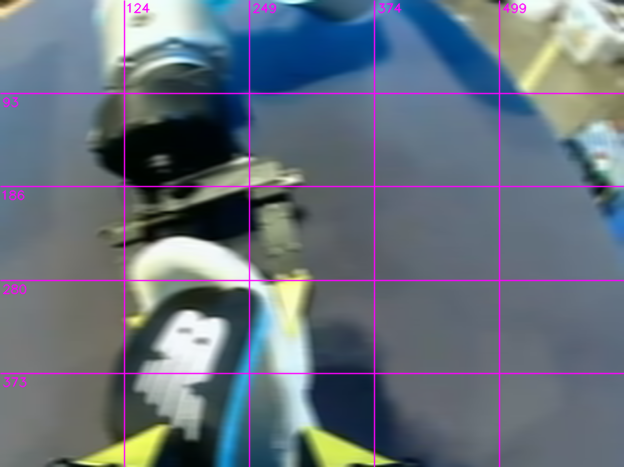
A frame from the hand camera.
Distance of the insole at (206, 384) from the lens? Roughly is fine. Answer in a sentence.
The estimated depth of the insole at (206, 384) from the camera is 124 millimeters.
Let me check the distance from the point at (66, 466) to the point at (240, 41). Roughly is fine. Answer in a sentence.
The segment joining the point at (66, 466) and the point at (240, 41) has a length of 439 millimeters.
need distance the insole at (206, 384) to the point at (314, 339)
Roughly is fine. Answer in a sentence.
The distance separating the insole at (206, 384) and the point at (314, 339) is roughly 148 millimeters.
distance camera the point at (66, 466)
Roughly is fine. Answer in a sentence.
The distance between the camera and the point at (66, 466) comes out to 67 millimeters.
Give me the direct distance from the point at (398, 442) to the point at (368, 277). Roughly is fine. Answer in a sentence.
The direct distance between the point at (398, 442) and the point at (368, 277) works out to 119 millimeters.
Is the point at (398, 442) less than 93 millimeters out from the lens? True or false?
False
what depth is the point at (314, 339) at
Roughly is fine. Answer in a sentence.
Seen from the camera, the point at (314, 339) lies at a depth of 265 millimeters.
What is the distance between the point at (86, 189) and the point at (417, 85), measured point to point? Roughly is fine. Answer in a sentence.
The estimated distance from the point at (417, 85) to the point at (86, 189) is 338 millimeters.
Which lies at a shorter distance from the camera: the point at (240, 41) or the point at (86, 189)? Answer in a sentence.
Of the two, the point at (240, 41) and the point at (86, 189), the one nearest the camera is the point at (86, 189).
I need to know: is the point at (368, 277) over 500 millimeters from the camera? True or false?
False
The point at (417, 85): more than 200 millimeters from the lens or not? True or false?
True
